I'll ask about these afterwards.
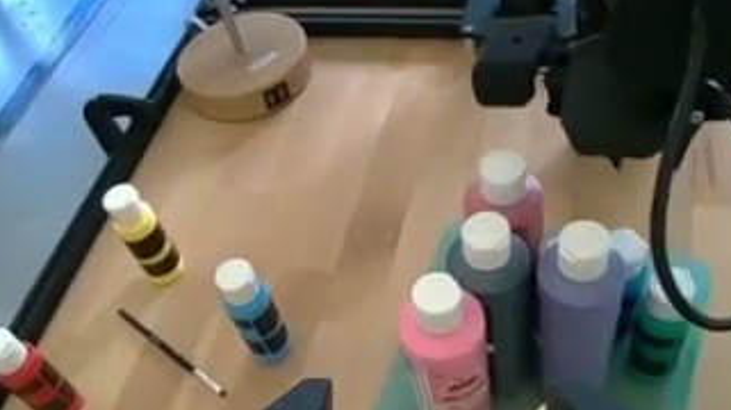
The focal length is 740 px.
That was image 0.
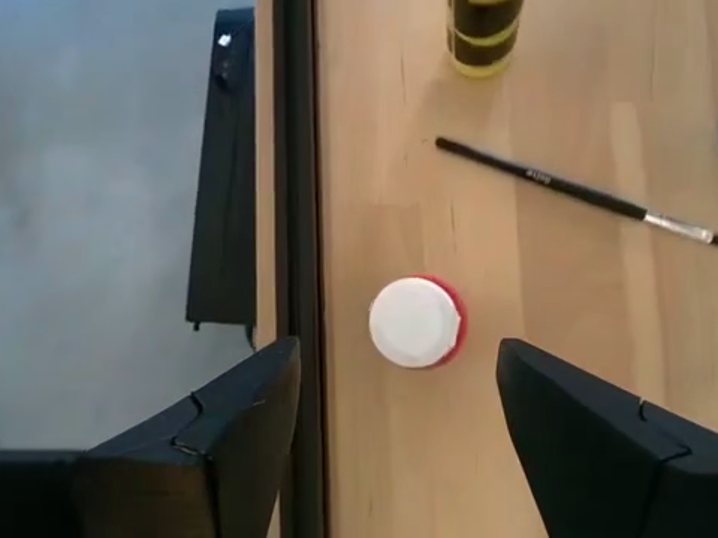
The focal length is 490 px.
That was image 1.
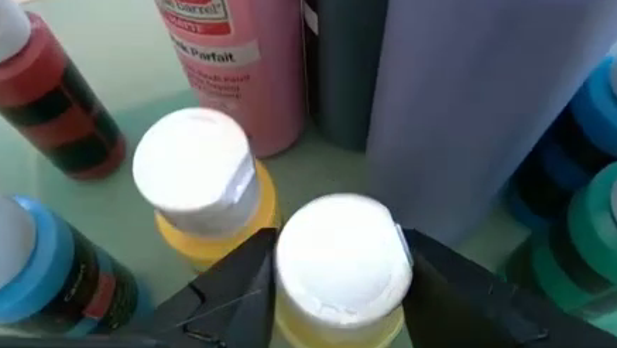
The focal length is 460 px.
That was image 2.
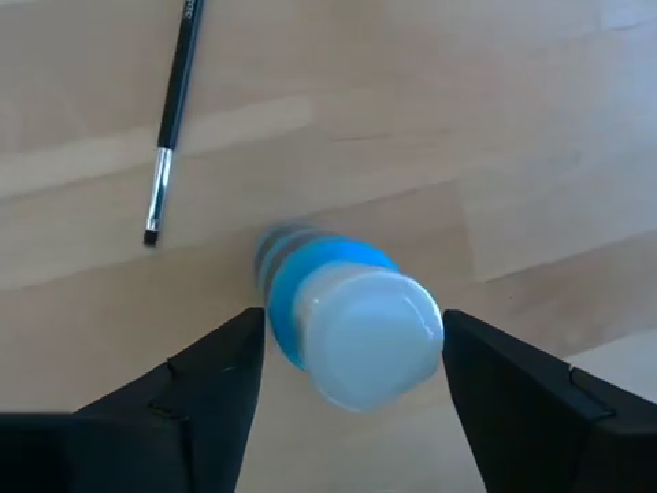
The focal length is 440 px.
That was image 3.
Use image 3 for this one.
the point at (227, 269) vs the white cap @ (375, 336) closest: the white cap @ (375, 336)
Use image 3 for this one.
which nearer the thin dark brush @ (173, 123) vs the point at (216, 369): the point at (216, 369)
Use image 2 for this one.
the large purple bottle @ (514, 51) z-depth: 3.4 inches
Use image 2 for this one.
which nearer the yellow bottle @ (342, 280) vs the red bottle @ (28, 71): the yellow bottle
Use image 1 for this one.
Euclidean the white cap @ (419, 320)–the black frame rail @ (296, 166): 5.4 inches
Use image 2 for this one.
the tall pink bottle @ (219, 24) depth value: 5.5 inches
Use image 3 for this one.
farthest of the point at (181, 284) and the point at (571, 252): the point at (571, 252)
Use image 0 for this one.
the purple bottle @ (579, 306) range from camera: 15.9 inches
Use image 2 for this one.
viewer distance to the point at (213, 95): 6.8 inches
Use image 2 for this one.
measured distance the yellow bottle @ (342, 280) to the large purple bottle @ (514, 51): 2.1 inches
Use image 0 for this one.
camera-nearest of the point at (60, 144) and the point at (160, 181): the point at (160, 181)
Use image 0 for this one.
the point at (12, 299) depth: 70.6 inches
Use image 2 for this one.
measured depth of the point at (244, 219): 4.5 inches
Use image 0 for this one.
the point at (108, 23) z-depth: 101.0 inches
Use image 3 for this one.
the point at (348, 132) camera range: 6.9 inches
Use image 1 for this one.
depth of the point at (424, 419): 9.3 inches
